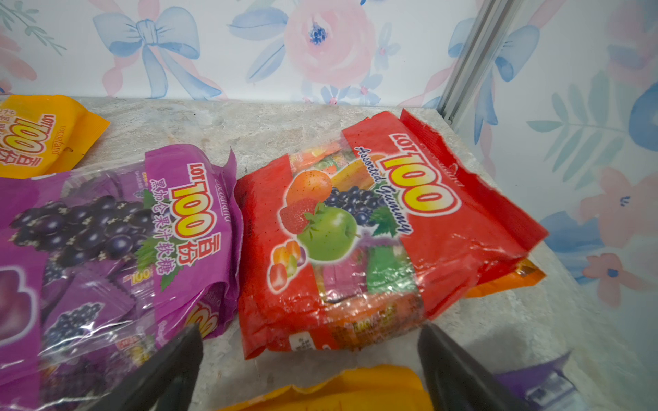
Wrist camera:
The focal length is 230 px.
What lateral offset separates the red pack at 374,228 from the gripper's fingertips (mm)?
Right 33 millimeters
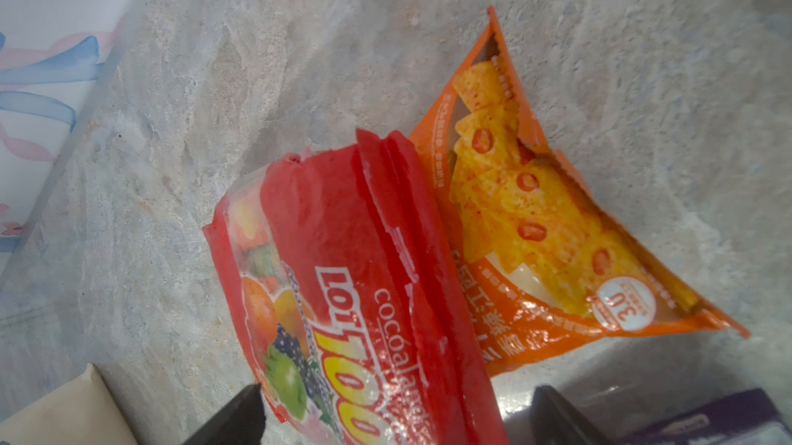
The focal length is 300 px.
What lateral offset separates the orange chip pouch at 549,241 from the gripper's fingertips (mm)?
Right 52 millimeters
